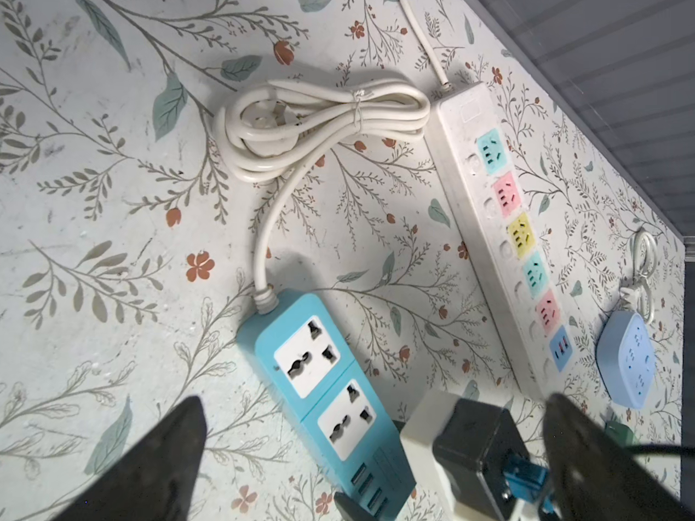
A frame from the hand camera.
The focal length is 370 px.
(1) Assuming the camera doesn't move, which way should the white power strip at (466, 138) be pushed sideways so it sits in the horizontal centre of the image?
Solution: left
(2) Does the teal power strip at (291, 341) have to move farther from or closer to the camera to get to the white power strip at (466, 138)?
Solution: farther
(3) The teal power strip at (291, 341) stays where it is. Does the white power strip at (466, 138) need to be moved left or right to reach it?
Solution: left
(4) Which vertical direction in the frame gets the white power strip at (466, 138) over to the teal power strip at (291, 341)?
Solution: down
